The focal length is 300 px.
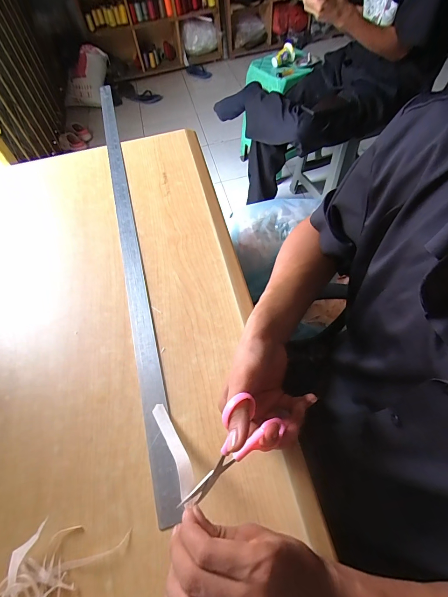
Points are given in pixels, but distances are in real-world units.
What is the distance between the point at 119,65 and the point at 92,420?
2.571m

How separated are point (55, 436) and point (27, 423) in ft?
0.140

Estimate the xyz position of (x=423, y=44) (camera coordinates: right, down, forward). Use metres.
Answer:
(0.595, -0.758, 0.899)

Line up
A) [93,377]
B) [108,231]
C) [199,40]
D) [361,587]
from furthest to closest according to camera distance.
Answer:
[199,40]
[108,231]
[93,377]
[361,587]

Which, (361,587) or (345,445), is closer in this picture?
(361,587)

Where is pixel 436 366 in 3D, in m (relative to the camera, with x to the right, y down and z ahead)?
(0.151, 0.049, 0.214)

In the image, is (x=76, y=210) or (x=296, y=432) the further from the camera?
(x=76, y=210)

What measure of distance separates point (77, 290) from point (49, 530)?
0.295m

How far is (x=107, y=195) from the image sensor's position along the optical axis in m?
0.560

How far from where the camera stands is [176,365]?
1.262ft

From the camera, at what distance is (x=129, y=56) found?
2.135 m

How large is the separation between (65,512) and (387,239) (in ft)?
1.365

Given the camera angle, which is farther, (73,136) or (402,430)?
(73,136)

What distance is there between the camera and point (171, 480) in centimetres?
31.7

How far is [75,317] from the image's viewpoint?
436mm

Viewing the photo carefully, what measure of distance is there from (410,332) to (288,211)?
727mm

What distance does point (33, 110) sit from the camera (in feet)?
5.288

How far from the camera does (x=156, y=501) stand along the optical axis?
304 mm

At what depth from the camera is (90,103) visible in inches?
81.82

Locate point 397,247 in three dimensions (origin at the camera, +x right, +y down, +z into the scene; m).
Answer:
(0.150, -0.044, 0.260)

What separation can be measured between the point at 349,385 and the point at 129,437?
0.284 meters

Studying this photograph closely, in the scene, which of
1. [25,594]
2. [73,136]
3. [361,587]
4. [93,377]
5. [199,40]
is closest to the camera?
[361,587]

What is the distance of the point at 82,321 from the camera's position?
432mm
